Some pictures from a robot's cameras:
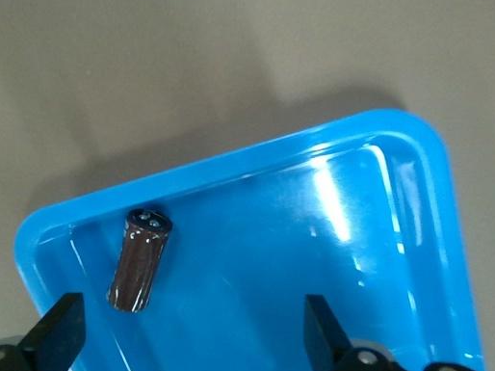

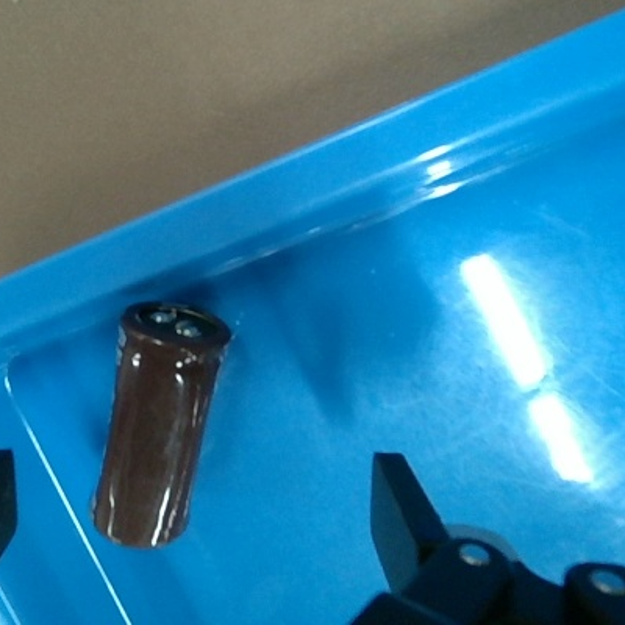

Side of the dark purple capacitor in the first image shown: left.
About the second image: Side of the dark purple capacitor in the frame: left.
